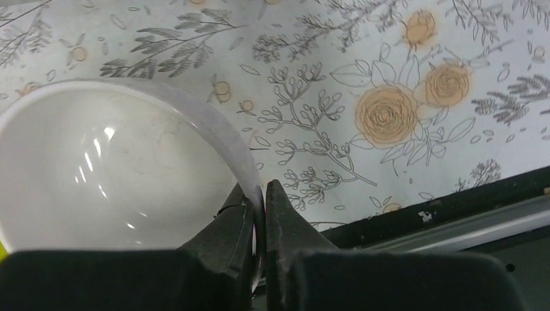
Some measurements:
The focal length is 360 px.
Q1. Can you tell me which is farther away, the spot at (x=237, y=76) or the spot at (x=262, y=203)?
A1. the spot at (x=237, y=76)

Q2. depth from camera for the spot at (x=74, y=4)
Give it in millimeters.
A2. 222 mm

Q3. Depth comparison between the spot at (x=177, y=59) and the spot at (x=113, y=201): which is farther?
A3. the spot at (x=177, y=59)

Q4. Would you say the spot at (x=424, y=83) or the spot at (x=46, y=229) is farther from the camera?
A4. the spot at (x=424, y=83)

Q5. How much distance lies between the spot at (x=113, y=201) and the spot at (x=262, y=203), point to point, in millimeters?
A5. 91 mm

Q6. I need the actual distance from the spot at (x=424, y=83) to the spot at (x=177, y=59), not the on-screen one. Give it in millimeters.
A6. 158 mm

